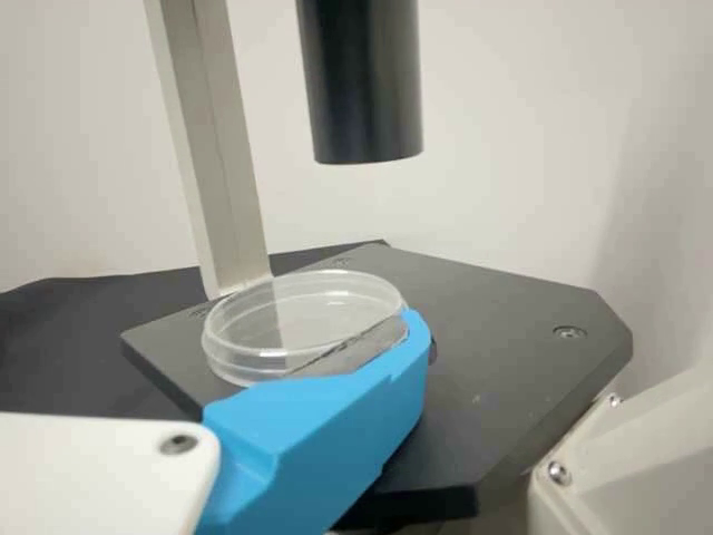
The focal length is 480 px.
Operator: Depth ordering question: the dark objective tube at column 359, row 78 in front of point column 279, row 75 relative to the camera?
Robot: Yes
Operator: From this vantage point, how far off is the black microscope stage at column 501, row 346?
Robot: 17.9cm
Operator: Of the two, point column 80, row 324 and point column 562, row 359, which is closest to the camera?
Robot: Point column 562, row 359
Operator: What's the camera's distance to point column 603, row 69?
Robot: 29.9cm
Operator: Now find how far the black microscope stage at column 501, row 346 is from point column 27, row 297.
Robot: 78.1cm
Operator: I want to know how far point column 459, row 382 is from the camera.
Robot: 15.9cm
